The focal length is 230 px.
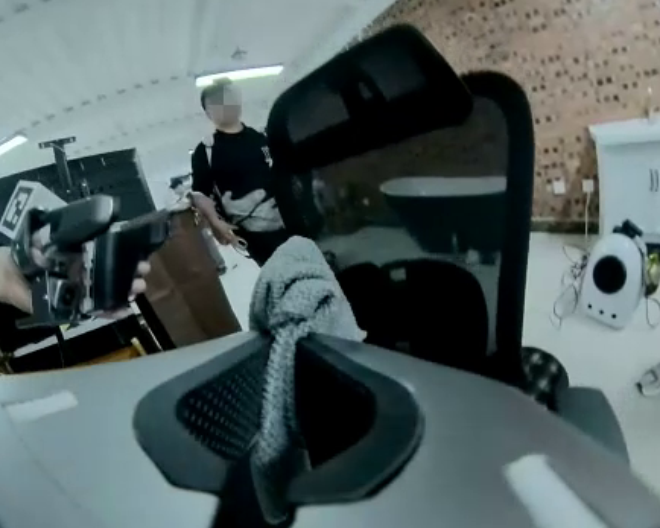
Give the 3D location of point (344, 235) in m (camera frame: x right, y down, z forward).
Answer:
(0.030, -0.057, 0.465)

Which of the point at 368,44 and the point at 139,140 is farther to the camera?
the point at 139,140

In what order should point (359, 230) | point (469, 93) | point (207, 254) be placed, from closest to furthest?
1. point (469, 93)
2. point (359, 230)
3. point (207, 254)

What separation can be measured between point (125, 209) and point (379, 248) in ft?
5.454

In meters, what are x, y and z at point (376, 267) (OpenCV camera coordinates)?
(0.088, 0.007, 0.444)

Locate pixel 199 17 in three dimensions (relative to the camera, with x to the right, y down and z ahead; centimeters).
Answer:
(-114.9, -230.2, 117.2)

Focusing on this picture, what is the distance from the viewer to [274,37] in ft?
6.432

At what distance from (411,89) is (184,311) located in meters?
0.912

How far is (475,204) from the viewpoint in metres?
0.308

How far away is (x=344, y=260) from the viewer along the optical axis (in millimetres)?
486

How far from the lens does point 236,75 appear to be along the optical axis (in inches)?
78.97

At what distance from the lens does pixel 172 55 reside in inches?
59.22

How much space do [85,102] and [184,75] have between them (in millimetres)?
1351

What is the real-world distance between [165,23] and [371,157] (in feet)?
8.452

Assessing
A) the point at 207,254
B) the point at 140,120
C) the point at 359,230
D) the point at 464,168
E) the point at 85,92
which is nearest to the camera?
the point at 464,168

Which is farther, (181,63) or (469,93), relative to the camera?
(181,63)

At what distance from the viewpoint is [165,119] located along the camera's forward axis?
278.8 cm

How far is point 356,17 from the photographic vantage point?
1757mm

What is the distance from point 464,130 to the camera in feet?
0.914

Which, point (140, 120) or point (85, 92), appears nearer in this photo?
point (85, 92)

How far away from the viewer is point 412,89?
25.6 cm

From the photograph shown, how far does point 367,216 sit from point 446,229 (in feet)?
0.457

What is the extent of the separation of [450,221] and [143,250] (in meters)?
0.414
